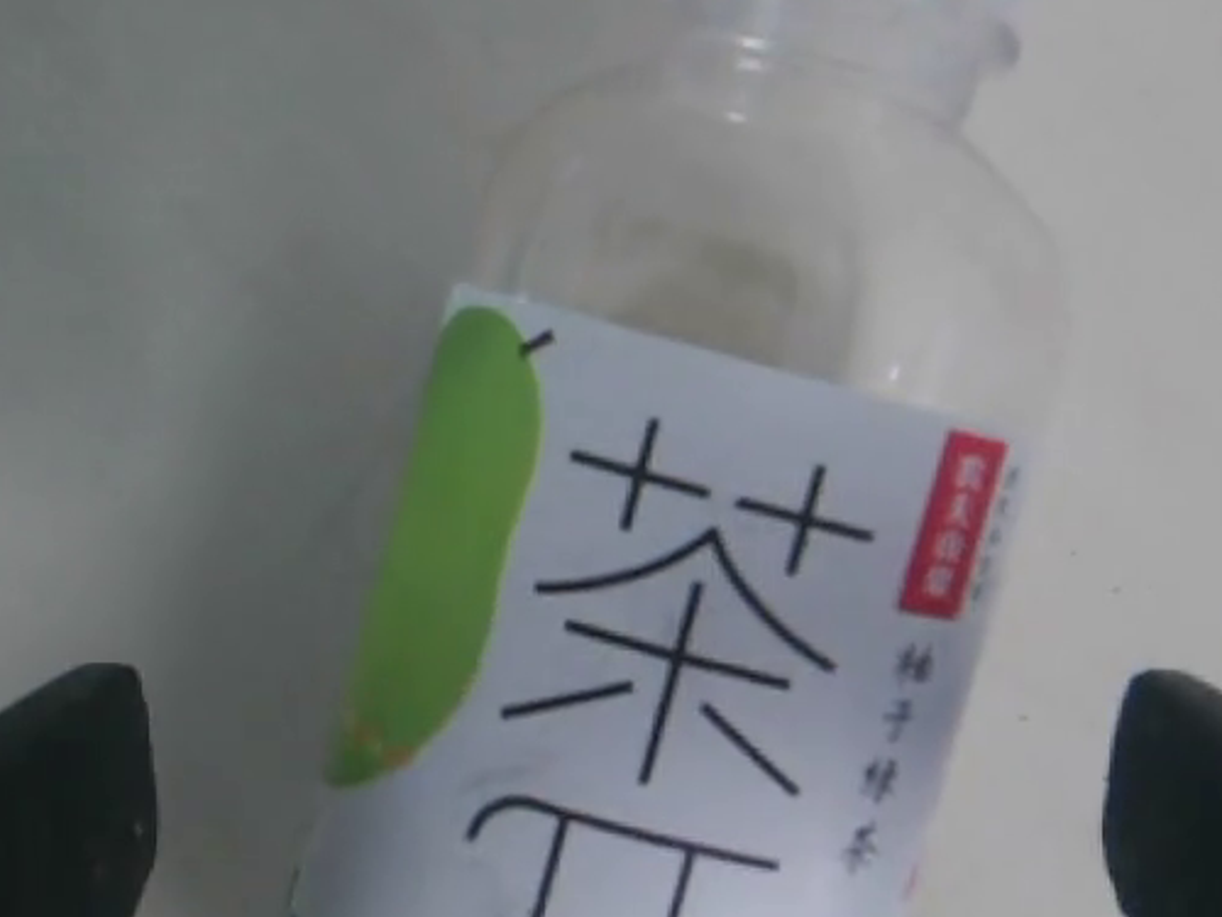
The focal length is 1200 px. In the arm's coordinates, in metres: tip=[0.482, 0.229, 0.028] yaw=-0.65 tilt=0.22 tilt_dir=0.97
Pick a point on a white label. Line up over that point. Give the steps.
White label: pixel (658, 857)
Where the gripper would land: (624, 742)
Gap right in the picture ≈ 0.004 m
Gap up in the picture ≈ -0.005 m
Picture right, in the arm's axes = (cos(yaw), sin(yaw)) = (cos(-0.65), sin(-0.65)) = (0.796, -0.605)
Picture up, in the arm's axes = (-sin(yaw), cos(yaw)) = (0.605, 0.796)
Move = gap right × picture right + gap up × picture up = 0.004 × (0.796, -0.605) + (-0.005) × (0.605, 0.796) = (0.000, -0.006) m
Target = tip + move = (0.482, 0.229) + (0.000, -0.006) = (0.482, 0.223) m
Distance to move = √(0.000² + (-0.006)²) = 0.006 m
Lined up to begin with (within 0.02 m)? 0.006 < 0.02, so yes
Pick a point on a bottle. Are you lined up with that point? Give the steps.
Bottle: pixel (766, 297)
Where the gripper would land: (624, 742)
Gap right in the picture ≈ 0.013 m
Gap up in the picture ≈ 0.045 m
Picture right, in the arm's axes = (cos(yaw), sin(yaw)) = (cos(-0.65), sin(-0.65)) = (0.796, -0.605)
Picture up, in the arm's axes = (-sin(yaw), cos(yaw)) = (0.605, 0.796)
Move = gap right × picture right + gap up × picture up = 0.013 × (0.796, -0.605) + 0.045 × (0.605, 0.796) = (0.038, 0.028) m
Target = tip + move = (0.482, 0.229) + (0.038, 0.028) = (0.520, 0.257) m
Distance to move = √(0.038² + 0.028²) = 0.047 m
Lined up (within 0.02 m)? 0.047 ≥ 0.02, so no
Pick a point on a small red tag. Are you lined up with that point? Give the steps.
Small red tag: pixel (969, 519)
Where the gripper would land: (624, 742)
Gap right in the picture ≈ 0.031 m
Gap up in the picture ≈ 0.026 m
Picture right, in the arm's axes = (cos(yaw), sin(yaw)) = (cos(-0.65), sin(-0.65)) = (0.796, -0.605)
Picture up, in the arm's axes = (-sin(yaw), cos(yaw)) = (0.605, 0.796)
Move = gap right × picture right + gap up × picture up = 0.031 × (0.796, -0.605) + 0.026 × (0.605, 0.796) = (0.040, 0.002) m
Target = tip + move = (0.482, 0.229) + (0.040, 0.002) = (0.522, 0.231) m
Distance to move = √(0.040² + 0.002²) = 0.040 m
Lined up (within 0.02 m)? 0.040 ≥ 0.02, so no
